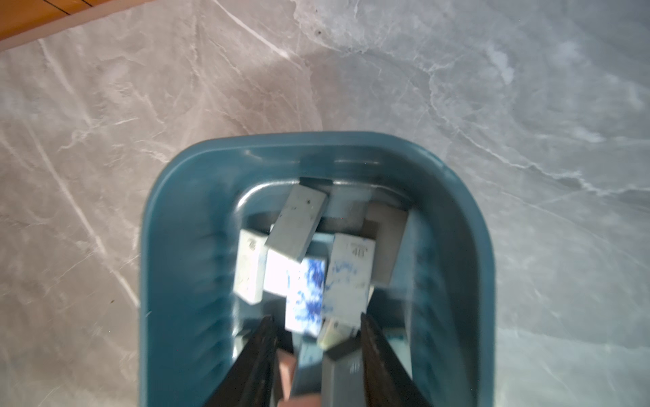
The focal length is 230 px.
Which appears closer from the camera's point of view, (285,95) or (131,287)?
(285,95)

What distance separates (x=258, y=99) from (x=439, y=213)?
0.477 feet

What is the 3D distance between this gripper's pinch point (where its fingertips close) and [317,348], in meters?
0.055

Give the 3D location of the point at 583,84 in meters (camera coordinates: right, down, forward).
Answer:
(0.145, -0.058, 0.124)

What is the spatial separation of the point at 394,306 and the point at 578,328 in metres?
0.097

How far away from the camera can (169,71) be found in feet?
0.648

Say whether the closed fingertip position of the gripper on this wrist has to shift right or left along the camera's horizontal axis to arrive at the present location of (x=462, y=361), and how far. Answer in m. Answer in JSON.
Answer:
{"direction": "right", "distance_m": 0.058}

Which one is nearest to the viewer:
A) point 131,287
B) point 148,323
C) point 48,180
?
point 148,323

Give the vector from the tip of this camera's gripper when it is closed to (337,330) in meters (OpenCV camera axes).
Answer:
(0.011, 0.021, 0.037)

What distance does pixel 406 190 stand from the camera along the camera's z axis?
136 millimetres

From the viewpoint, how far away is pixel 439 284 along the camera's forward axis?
11.8 cm

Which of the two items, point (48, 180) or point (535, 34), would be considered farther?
point (48, 180)

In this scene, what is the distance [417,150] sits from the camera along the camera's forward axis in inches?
3.33

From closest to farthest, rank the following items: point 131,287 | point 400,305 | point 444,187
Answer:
point 444,187 → point 400,305 → point 131,287

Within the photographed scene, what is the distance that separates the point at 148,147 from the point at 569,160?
11.95 inches

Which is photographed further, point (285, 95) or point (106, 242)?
point (106, 242)

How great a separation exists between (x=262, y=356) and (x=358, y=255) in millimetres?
73

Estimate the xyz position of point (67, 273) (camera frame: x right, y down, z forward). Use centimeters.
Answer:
(-26.1, 7.3, 23.8)

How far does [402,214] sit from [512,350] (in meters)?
0.098

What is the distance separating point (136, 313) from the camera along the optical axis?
0.698 ft

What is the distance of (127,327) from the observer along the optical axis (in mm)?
216

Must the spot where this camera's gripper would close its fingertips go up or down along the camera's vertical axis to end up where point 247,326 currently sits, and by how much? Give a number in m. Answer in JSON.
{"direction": "down", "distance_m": 0.042}

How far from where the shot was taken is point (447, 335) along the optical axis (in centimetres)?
10.6

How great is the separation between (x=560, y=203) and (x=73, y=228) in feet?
1.320

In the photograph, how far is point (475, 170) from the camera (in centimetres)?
13.8

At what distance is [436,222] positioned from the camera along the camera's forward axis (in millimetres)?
112

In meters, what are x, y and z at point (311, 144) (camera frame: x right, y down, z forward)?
(-0.002, -0.021, 0.096)
